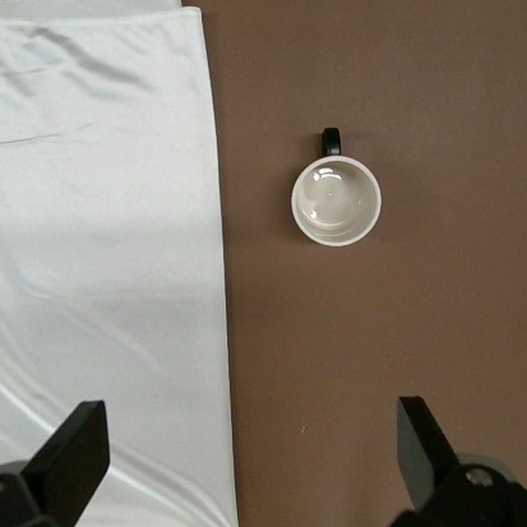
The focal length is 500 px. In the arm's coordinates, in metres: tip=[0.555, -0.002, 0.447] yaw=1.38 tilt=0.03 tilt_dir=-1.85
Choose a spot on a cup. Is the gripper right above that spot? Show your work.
Cup: pixel (336, 193)
Spot straight below the gripper: (283, 233)
Gap right in the image ≈ 0.065 m
Gap up in the image ≈ 0.049 m
Image right, in the arm's axes = (cos(yaw), sin(yaw)) = (cos(1.38), sin(1.38)) = (0.190, 0.982)
Image up, in the arm's axes = (-sin(yaw), cos(yaw)) = (-0.982, 0.190)
Move = gap right · image right + gap up · image up = 0.065 · (0.190, 0.982) + 0.049 · (-0.982, 0.190) = (-0.036, 0.073) m
Goal = tip + move = (0.555, -0.002) + (-0.036, 0.073) = (0.519, 0.071) m
Length of the move = √((-0.036)² + 0.073²) = 0.081 m
Lined up (within 0.02 m)? 0.081 ≥ 0.02, so no
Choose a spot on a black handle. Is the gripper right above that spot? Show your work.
Black handle: pixel (329, 134)
Spot straight below the gripper: (283, 233)
Gap right in the image ≈ 0.055 m
Gap up in the image ≈ 0.117 m
Image right, in the arm's axes = (cos(yaw), sin(yaw)) = (cos(1.38), sin(1.38)) = (0.190, 0.982)
Image up, in the arm's axes = (-sin(yaw), cos(yaw)) = (-0.982, 0.190)
Move = gap right · image right + gap up · image up = 0.055 · (0.190, 0.982) + 0.117 · (-0.982, 0.190) = (-0.104, 0.076) m
Goal = tip + move = (0.555, -0.002) + (-0.104, 0.076) = (0.451, 0.074) m
Length of the move = √((-0.104)² + 0.076²) = 0.129 m
Lined up (within 0.02 m)? 0.129 ≥ 0.02, so no
